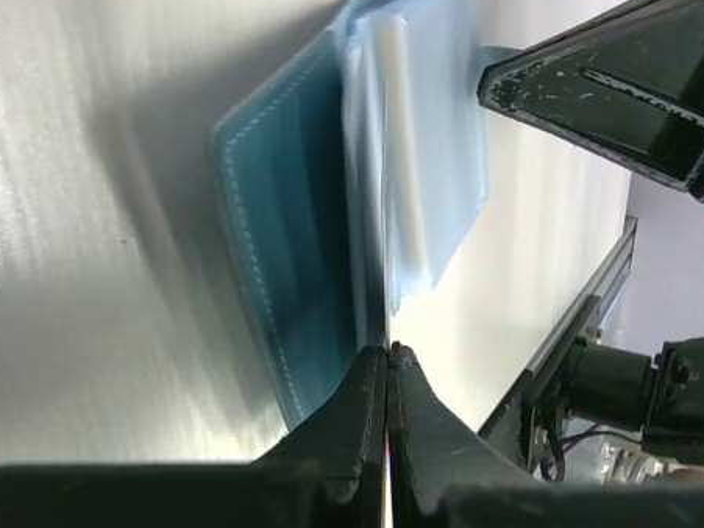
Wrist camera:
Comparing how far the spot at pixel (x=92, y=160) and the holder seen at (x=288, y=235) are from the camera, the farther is the holder seen at (x=288, y=235).
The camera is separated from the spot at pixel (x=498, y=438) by 37.5 cm.
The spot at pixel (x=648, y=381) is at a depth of 44.4 cm.
